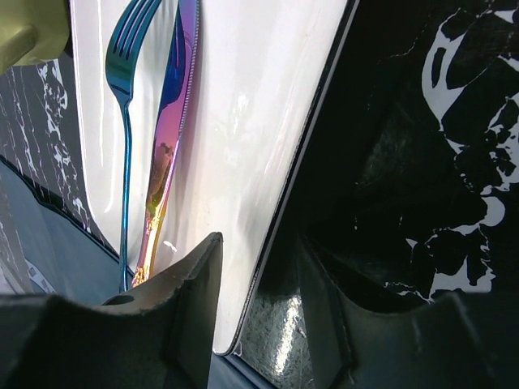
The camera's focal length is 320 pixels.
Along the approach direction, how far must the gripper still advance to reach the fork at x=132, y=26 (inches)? That'd be 2.7 in.
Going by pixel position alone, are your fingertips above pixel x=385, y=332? Yes.
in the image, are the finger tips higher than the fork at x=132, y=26 No.
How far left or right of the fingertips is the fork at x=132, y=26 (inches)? 2.2 in to the left.
